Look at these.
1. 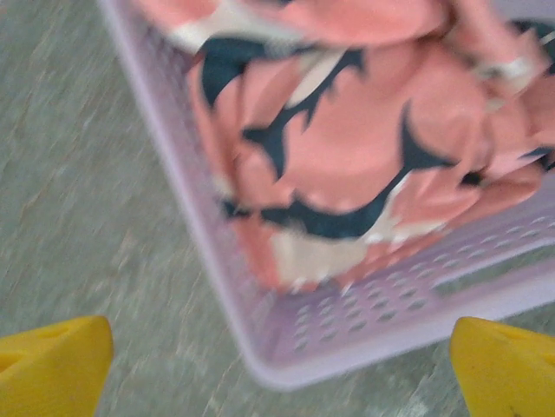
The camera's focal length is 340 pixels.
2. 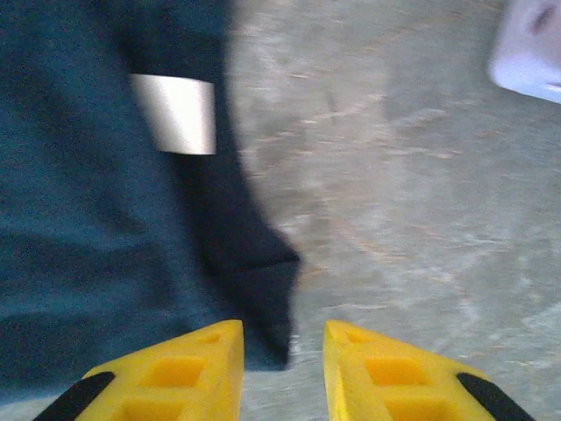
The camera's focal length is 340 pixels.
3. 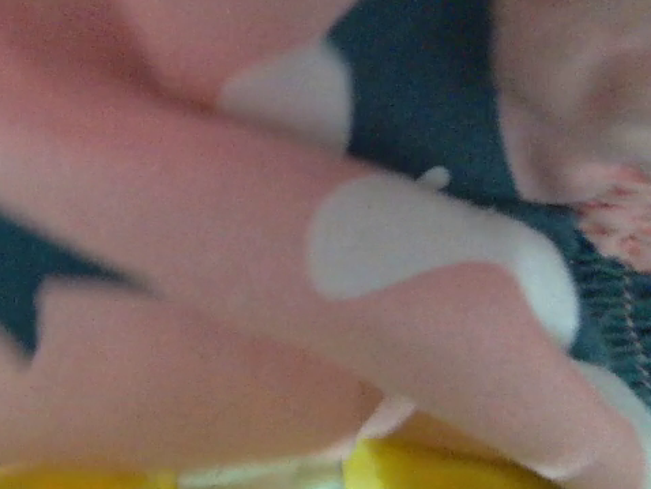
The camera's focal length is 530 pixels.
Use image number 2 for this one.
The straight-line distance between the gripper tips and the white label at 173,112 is nine centimetres.
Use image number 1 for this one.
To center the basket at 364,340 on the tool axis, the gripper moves four centimetres right and five centimetres down.
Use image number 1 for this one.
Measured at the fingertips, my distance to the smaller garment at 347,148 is ten centimetres.
